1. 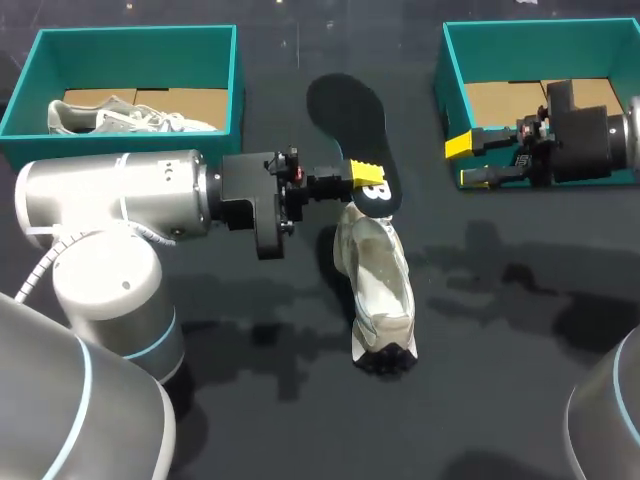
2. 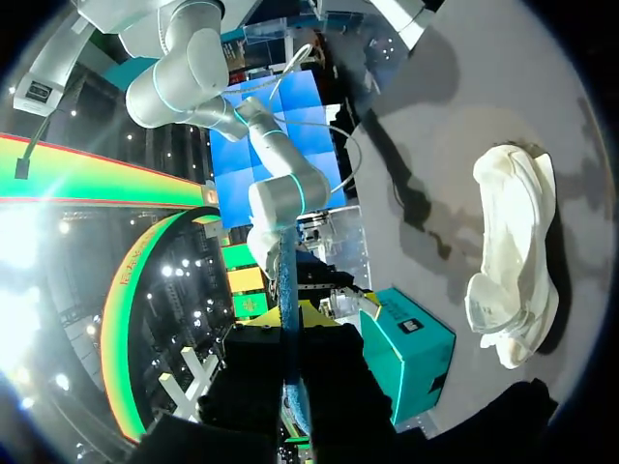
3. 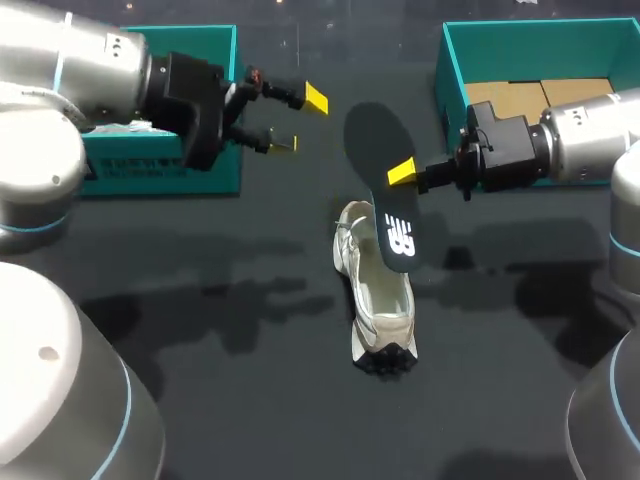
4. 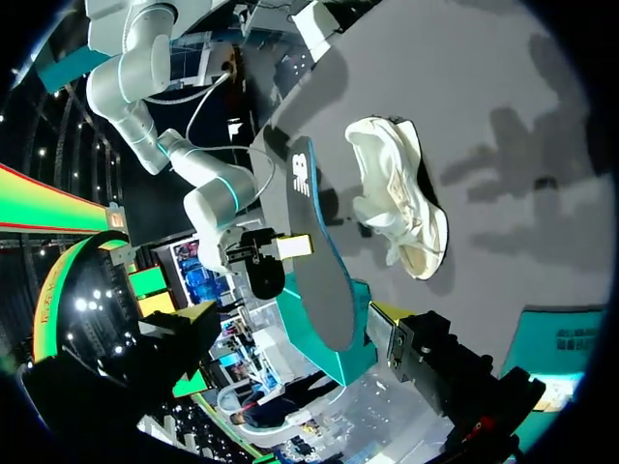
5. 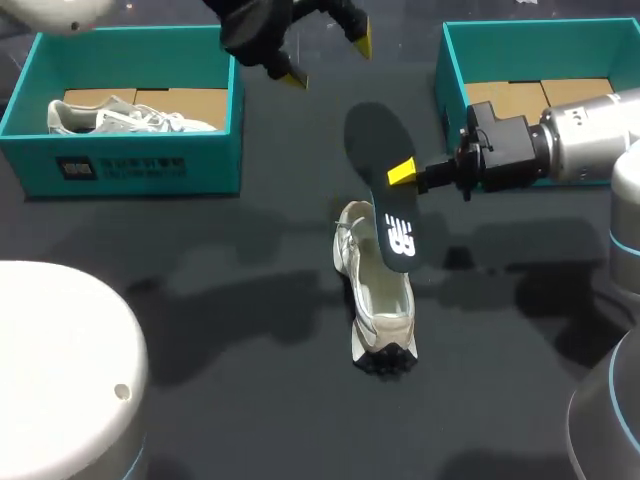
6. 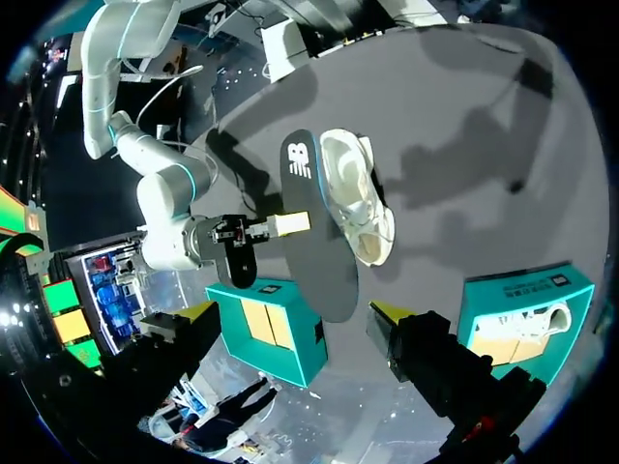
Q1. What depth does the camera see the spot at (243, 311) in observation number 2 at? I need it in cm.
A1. about 709 centimeters

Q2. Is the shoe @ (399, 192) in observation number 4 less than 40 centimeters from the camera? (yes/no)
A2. yes

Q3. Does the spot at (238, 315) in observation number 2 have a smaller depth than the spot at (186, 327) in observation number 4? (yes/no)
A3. no

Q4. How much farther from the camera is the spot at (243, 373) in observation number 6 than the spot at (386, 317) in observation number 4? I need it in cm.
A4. 248 centimeters

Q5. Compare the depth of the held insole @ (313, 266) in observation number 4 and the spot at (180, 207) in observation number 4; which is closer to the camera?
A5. the held insole @ (313, 266) in observation number 4

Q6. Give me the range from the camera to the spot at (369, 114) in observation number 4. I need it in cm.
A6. about 36 centimeters

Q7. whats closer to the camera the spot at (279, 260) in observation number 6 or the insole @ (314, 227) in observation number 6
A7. the insole @ (314, 227) in observation number 6

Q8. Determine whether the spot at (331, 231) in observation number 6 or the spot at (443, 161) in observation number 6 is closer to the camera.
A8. the spot at (331, 231) in observation number 6

